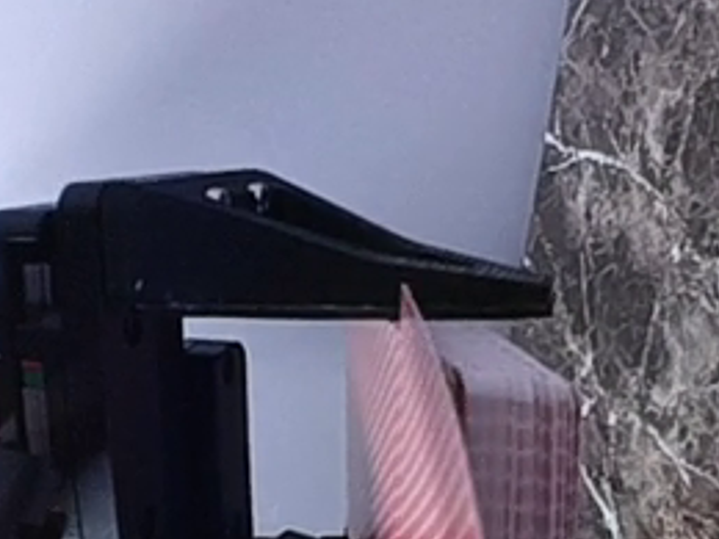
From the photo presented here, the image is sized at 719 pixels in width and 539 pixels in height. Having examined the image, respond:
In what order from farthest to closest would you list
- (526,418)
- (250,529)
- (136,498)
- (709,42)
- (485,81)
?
(485,81), (709,42), (250,529), (136,498), (526,418)

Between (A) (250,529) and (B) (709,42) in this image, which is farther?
(B) (709,42)

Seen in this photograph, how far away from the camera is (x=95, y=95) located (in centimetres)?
57.9

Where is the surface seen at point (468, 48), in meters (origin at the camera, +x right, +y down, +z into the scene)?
(0.068, -0.142, 0.593)

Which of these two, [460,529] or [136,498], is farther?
[136,498]

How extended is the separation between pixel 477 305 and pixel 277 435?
545mm

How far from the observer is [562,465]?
0.122 metres

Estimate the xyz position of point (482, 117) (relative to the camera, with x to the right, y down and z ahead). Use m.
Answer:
(0.079, -0.100, 0.613)

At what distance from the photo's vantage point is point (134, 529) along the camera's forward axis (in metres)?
0.171

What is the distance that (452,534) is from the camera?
12.7 cm

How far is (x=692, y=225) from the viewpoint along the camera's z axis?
39.9 cm

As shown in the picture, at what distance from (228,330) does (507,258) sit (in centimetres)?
20.1

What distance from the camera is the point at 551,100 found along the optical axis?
1.867ft

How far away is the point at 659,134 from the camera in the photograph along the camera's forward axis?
43.2 centimetres

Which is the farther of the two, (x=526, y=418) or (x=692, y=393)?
(x=692, y=393)

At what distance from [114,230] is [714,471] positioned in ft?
0.987

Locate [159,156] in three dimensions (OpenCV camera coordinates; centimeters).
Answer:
(-12.9, -7.4, 60.1)

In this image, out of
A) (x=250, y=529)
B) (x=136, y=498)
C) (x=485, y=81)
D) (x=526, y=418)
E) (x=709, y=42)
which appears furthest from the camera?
(x=485, y=81)

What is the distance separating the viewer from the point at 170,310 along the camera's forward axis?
0.162 metres

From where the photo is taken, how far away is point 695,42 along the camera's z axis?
400 millimetres

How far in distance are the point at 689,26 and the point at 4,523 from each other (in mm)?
378

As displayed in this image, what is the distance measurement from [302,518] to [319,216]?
55.4 cm

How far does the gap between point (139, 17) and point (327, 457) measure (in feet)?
1.142
